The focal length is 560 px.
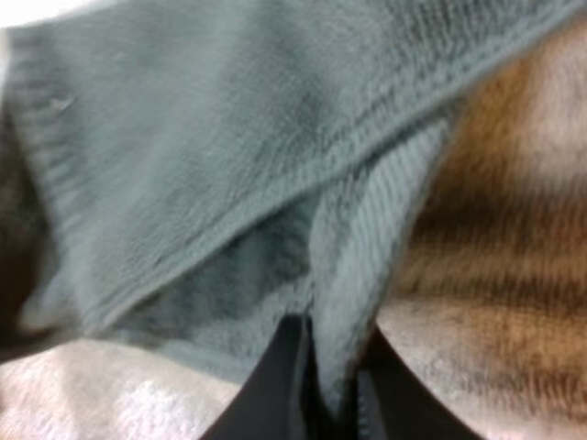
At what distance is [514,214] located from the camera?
0.12 m

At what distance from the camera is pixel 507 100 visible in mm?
114

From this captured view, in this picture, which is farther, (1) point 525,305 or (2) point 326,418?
(1) point 525,305

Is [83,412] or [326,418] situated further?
[83,412]

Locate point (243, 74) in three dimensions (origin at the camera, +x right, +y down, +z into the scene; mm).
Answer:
(-14, -39, 141)

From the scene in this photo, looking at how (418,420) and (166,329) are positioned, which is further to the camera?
(166,329)

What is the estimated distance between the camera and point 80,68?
0.17 metres

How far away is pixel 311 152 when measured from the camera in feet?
0.42

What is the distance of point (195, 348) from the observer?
0.505 ft

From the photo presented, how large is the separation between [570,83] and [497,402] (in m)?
0.07

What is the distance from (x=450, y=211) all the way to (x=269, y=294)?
0.158 ft

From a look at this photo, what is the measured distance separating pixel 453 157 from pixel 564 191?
23 millimetres

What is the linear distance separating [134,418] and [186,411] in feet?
0.08

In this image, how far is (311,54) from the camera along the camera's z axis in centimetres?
13.2

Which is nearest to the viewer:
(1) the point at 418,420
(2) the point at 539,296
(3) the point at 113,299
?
(1) the point at 418,420

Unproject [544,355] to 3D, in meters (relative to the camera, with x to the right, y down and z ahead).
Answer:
(0.052, 0.027, 0.120)

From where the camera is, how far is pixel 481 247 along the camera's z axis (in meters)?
0.12

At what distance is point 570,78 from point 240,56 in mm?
76

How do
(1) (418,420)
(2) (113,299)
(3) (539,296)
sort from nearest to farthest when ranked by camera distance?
(1) (418,420) < (3) (539,296) < (2) (113,299)

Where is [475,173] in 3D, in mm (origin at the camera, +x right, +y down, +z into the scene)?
(38, -12, 120)

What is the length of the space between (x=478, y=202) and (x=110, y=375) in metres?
0.14

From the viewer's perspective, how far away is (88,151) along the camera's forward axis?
0.562 ft

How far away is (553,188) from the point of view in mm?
114
